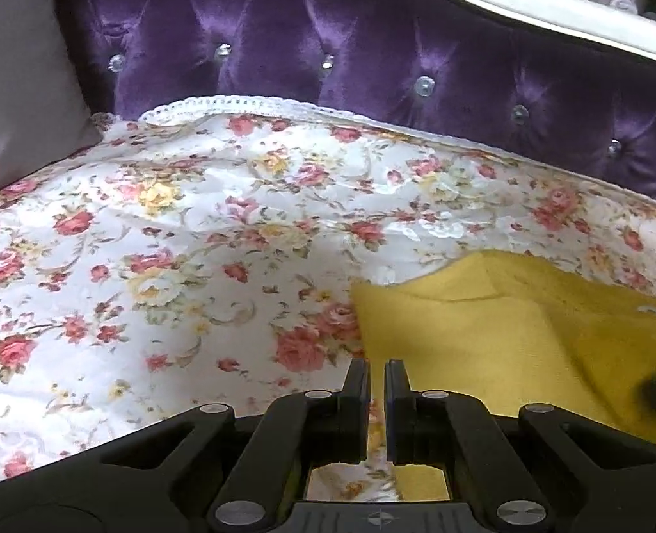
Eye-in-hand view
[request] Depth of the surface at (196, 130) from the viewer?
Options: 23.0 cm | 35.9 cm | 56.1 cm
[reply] 35.9 cm
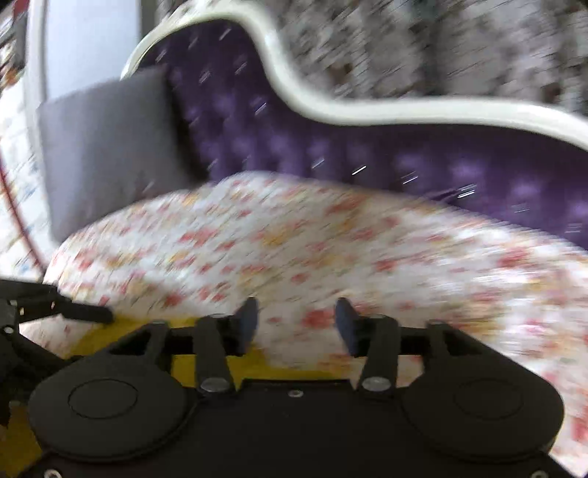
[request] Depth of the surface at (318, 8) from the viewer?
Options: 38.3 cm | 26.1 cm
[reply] 38.3 cm
